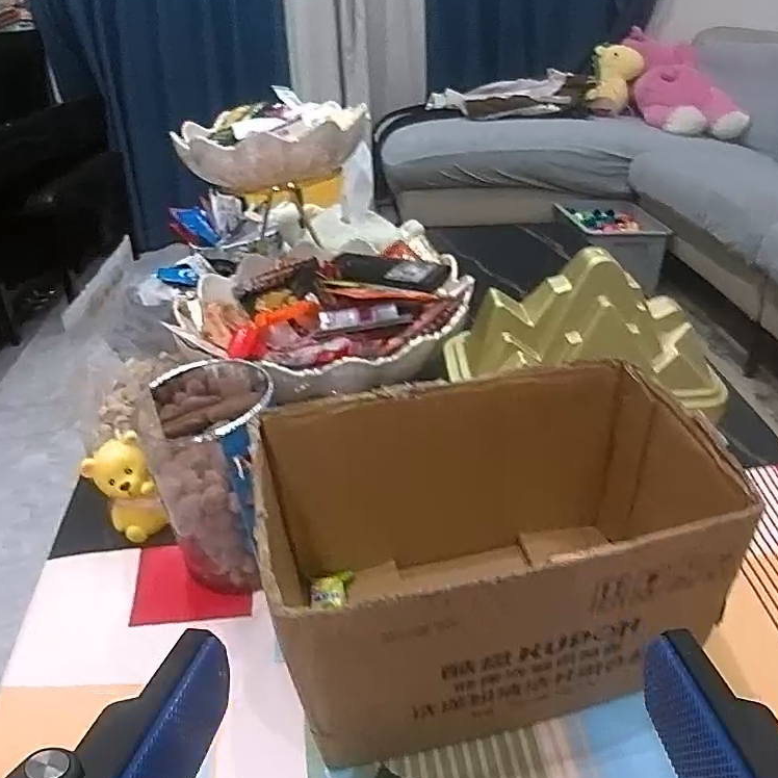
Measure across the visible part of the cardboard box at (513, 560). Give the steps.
True span ~ 20.0 cm
Edges: (479, 381), (544, 718)
Span in the image = sqrt((544 - 479)**2 + (718 - 381)**2) = 343 px
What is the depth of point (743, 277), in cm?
135.1
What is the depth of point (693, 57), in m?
2.163
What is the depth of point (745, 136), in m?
1.913
